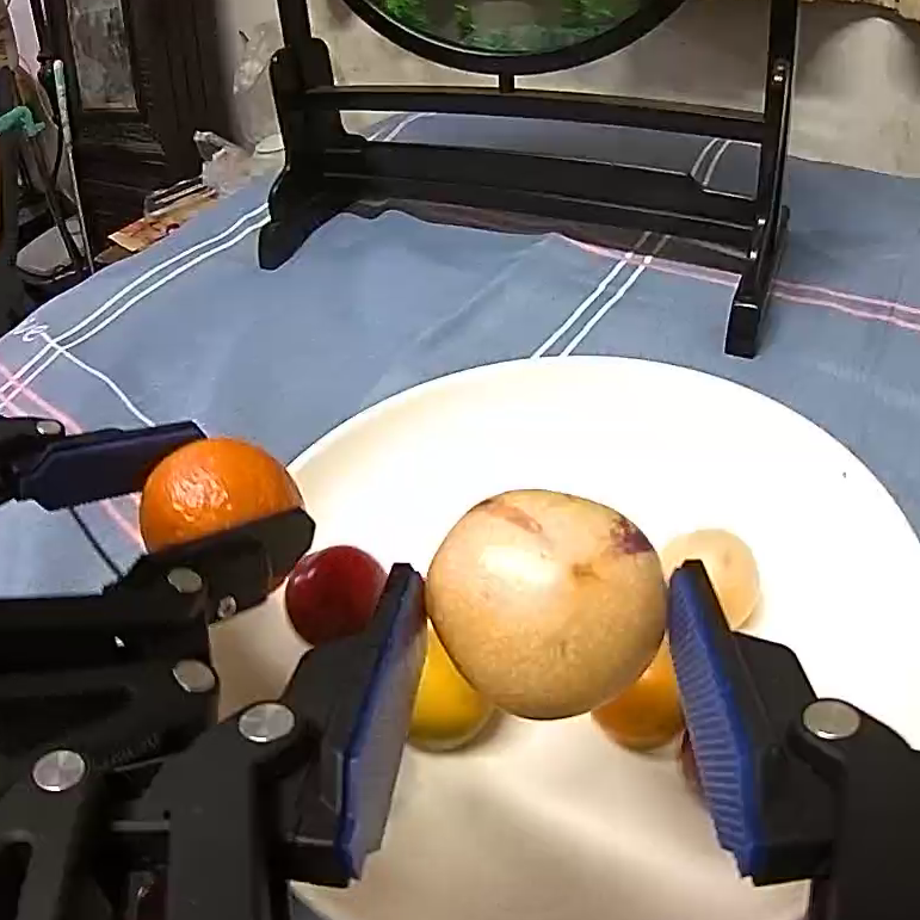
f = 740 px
Question: What distance is the pale yellow-brown round fruit from the camera at?
Answer: 4.2 in

Question: how wide would u say the pale yellow-brown round fruit is
Answer: 1.5 in

Question: What's the camera depth reading for the plate?
Answer: 10.4 in

Question: Based on this photo, what's the distance between the plate located at (x=826, y=525) and the orange located at (x=217, y=495)?
Answer: 8.3 in

